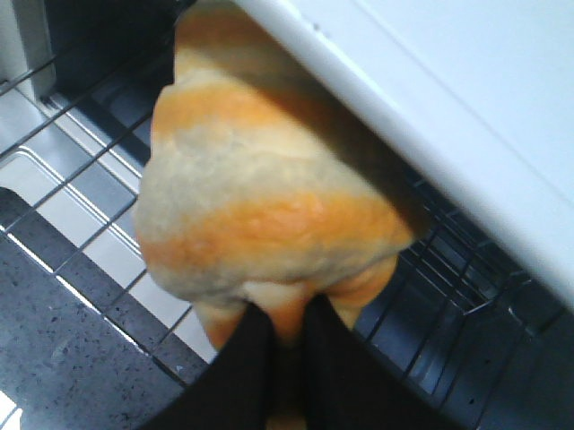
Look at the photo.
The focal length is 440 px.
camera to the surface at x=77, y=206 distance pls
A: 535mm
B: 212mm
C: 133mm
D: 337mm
B
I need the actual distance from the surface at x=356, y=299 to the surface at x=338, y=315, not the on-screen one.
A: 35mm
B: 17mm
B
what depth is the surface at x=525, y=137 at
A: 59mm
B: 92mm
B
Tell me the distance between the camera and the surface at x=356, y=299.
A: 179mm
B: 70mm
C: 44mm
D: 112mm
D
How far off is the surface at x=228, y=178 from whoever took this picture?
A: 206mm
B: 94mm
B
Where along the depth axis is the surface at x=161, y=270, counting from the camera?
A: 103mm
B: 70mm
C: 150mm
A
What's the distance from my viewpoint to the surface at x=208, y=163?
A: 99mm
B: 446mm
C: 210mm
A
